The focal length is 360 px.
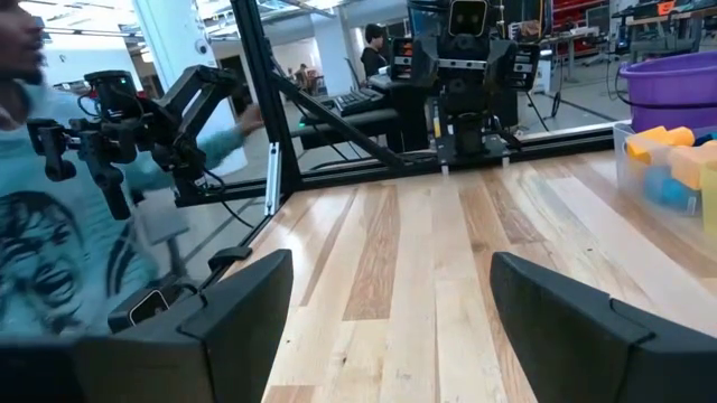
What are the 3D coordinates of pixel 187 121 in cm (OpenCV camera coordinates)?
(-35.8, -17.2, 76.3)

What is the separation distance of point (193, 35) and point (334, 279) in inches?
156.54

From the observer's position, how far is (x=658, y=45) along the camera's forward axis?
402.5 cm

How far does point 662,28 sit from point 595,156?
481.3cm

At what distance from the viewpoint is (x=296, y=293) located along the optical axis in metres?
0.41

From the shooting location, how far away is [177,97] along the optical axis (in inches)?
29.49

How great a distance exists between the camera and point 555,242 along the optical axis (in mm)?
403

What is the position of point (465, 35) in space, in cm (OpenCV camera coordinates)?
(14.0, -21.9, 47.2)

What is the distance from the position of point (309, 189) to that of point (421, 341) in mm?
494

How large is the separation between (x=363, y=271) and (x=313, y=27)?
4.53 m

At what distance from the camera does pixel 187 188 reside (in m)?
0.79

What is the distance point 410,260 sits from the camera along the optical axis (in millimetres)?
428

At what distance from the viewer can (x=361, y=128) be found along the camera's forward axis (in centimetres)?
109.0

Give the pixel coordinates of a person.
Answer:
[67,246]

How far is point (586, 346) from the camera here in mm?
68

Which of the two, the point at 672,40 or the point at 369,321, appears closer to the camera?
the point at 369,321

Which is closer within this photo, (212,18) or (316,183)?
(316,183)

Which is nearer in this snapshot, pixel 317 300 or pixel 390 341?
pixel 390 341
